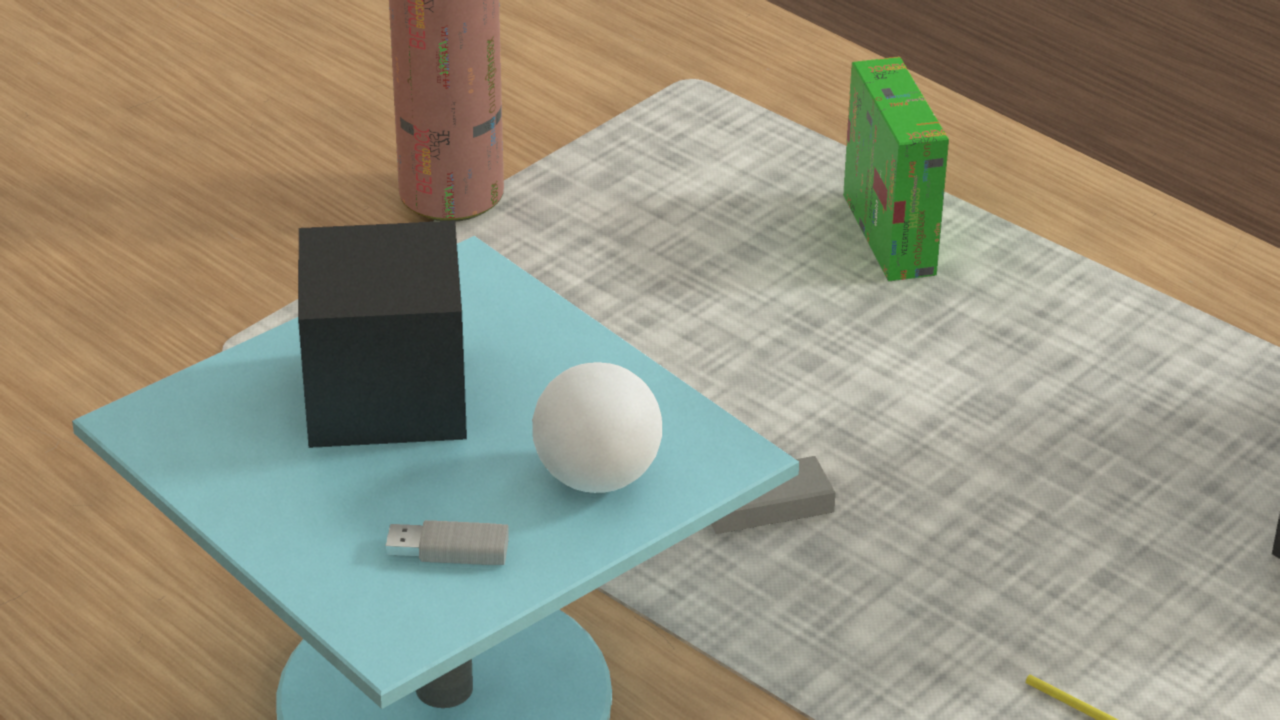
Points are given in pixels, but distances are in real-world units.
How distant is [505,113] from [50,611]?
43.3cm

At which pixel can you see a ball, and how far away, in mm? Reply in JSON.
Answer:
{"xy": [597, 427], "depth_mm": 958}

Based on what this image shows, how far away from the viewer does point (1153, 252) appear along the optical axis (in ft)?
4.444

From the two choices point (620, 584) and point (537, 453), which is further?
point (620, 584)

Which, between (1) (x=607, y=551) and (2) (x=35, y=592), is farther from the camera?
(2) (x=35, y=592)

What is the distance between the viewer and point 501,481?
994 mm

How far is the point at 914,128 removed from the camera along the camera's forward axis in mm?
1291

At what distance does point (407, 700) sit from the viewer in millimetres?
1084

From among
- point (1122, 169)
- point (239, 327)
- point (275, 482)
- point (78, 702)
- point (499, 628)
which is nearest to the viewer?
point (499, 628)

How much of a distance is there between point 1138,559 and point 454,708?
0.995ft

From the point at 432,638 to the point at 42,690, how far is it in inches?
9.62

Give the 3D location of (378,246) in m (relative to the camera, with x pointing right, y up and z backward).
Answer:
(-0.097, 0.042, -1.011)

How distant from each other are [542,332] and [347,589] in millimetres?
164

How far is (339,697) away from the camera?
3.558 ft

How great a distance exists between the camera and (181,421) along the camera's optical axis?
102.1 cm

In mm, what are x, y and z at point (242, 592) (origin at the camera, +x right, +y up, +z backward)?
(-167, -98, -1146)

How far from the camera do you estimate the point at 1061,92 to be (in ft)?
9.398

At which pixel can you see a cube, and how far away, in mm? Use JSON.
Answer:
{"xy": [381, 334], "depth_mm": 981}

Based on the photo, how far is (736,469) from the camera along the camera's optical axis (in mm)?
1001
